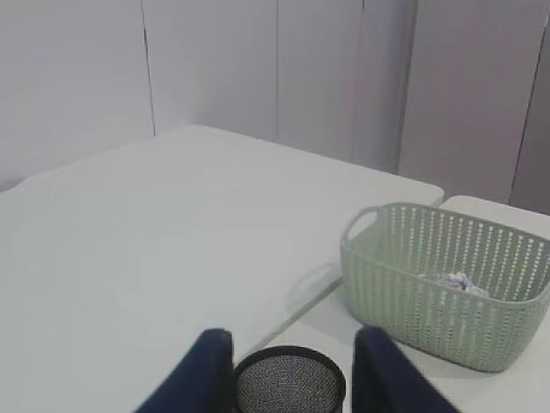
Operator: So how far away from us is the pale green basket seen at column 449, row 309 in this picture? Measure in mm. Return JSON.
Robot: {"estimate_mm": 560}
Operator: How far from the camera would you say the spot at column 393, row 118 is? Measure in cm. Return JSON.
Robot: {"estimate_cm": 211.6}
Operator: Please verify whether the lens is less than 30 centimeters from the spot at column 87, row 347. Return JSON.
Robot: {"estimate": false}
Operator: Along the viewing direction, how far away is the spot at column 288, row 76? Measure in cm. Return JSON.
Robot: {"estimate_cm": 156.6}
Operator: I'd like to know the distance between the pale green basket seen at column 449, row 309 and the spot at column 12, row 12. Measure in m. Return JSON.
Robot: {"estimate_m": 0.805}
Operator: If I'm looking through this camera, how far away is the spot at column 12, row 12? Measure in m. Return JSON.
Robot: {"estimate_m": 0.949}
